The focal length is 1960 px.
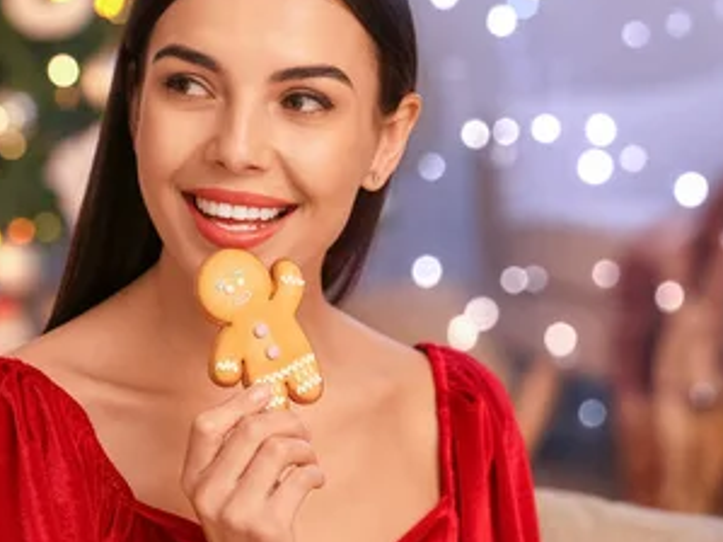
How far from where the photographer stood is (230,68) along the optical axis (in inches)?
52.7

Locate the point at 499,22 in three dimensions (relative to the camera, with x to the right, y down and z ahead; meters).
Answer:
(0.33, -0.60, 4.71)

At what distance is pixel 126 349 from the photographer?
1.45 meters

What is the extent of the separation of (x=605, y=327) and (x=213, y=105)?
125 inches

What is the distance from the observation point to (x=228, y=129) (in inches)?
52.2

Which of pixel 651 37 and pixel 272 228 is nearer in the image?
pixel 272 228

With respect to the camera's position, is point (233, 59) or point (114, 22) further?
point (114, 22)

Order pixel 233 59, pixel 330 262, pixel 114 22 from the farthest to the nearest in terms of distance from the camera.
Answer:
pixel 114 22 > pixel 330 262 > pixel 233 59

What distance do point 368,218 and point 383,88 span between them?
0.17m

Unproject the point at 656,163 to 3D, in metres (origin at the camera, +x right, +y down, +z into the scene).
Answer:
(0.68, -0.25, 4.51)

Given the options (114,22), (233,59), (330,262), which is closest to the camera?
(233,59)

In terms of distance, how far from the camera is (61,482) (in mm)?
1362

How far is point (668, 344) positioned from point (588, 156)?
51 cm

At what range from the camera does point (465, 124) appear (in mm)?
4753

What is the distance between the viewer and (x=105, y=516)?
1.40m

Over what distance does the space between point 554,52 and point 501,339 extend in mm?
700

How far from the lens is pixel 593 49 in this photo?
4.65 metres

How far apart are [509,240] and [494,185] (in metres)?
0.14

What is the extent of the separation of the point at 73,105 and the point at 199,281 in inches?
120

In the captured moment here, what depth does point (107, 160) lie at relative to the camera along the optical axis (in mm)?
1495

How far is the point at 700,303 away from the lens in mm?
4280

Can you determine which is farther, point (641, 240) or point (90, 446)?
point (641, 240)

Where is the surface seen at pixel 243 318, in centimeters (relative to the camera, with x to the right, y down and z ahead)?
(-8, 3, 130)
